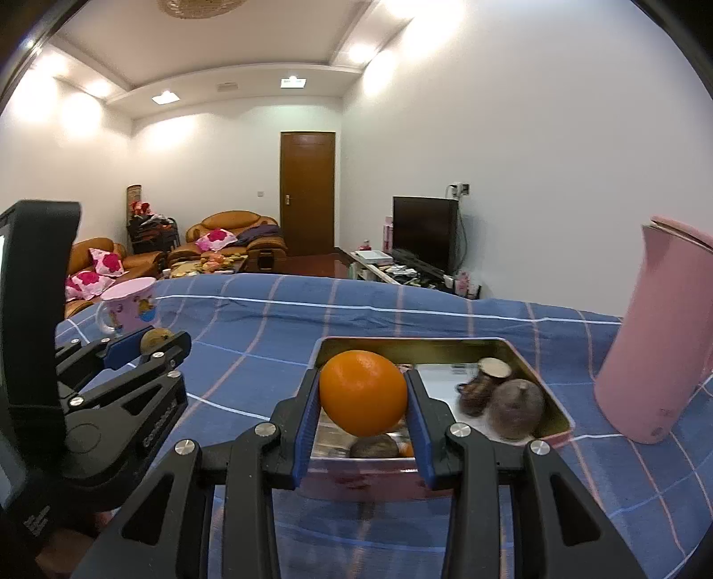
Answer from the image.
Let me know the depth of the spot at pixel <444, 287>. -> roughly 1.46m
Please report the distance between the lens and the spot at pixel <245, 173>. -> roughly 3.60m
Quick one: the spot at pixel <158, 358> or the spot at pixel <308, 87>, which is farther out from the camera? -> the spot at pixel <308, 87>
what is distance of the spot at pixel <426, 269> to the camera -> roughly 1.70m
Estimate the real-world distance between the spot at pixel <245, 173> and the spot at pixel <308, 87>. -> roughly 1.67m
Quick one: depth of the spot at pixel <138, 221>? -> roughly 2.81m
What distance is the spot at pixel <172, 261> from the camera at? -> roughly 2.76m
